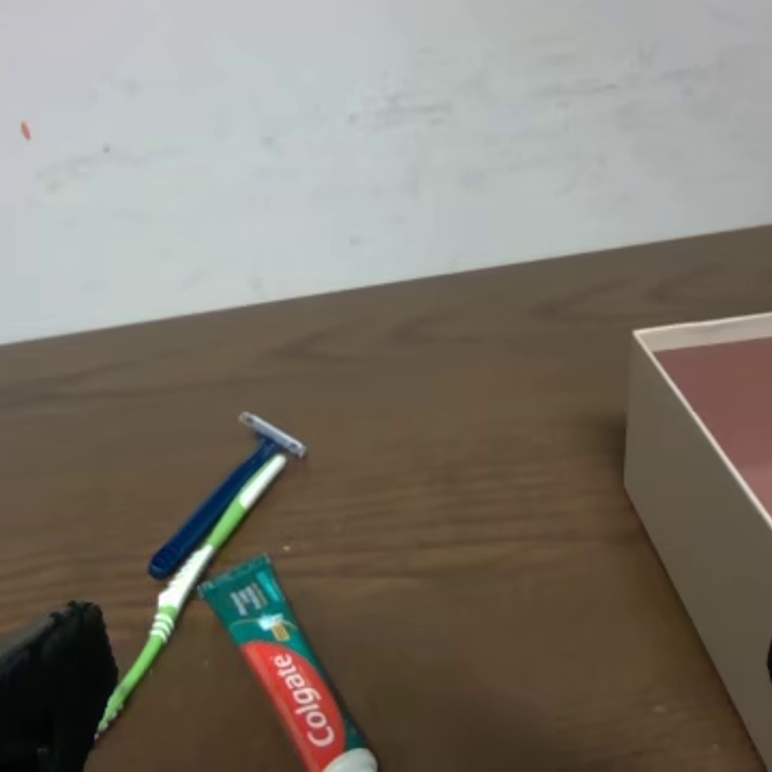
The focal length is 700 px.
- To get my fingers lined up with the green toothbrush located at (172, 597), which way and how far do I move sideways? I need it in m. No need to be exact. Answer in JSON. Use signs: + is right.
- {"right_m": -0.11}
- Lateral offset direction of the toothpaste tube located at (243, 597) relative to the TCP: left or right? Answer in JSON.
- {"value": "left"}
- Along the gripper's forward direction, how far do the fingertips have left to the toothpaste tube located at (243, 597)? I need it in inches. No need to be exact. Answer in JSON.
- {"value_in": 7}
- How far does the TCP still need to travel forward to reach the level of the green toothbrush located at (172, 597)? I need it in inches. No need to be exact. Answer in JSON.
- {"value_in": 7}
